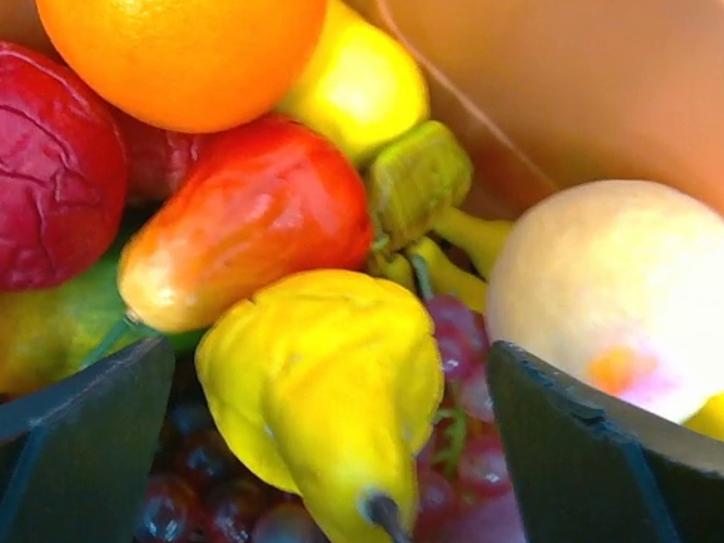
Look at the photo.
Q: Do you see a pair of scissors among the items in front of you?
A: No, there are no scissors.
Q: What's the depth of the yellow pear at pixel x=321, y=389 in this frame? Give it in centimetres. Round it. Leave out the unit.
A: 12
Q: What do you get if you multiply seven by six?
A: Seven multiplied by six is forty-two.
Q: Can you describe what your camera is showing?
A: My dark gripper fingers are reaching toward a pile of colorful, artificial-looking fruit, including a yellow pear-shaped one, an orange, grapes and a pale round one, beside an orange-brown surface.
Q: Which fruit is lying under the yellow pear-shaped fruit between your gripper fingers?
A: Grapes
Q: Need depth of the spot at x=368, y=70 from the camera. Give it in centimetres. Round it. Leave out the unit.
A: 19
